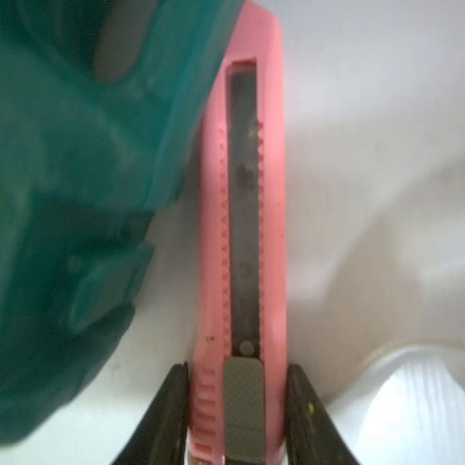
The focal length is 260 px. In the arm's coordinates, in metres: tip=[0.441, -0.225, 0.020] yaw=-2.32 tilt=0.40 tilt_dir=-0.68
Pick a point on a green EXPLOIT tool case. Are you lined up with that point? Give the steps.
Green EXPLOIT tool case: pixel (35, 105)
Where the gripper would land: (237, 378)
Offset right in the image ≈ -0.030 m
Offset up in the image ≈ 0.072 m
Image right, in the arm's axes = (cos(yaw), sin(yaw)) = (cos(-2.32), sin(-2.32)) = (-0.681, -0.732)
Image up, in the arm's axes = (-sin(yaw), cos(yaw)) = (0.732, -0.681)
Move = offset right × image right + offset up × image up = -0.030 × (-0.681, -0.732) + 0.072 × (0.732, -0.681) = (0.073, -0.027) m
New position = tip + move = (0.441, -0.225) + (0.073, -0.027) = (0.514, -0.252) m
Length of the move = √(0.073² + (-0.027)²) = 0.078 m
Lined up (within 0.02 m)? 0.078 ≥ 0.02, so no
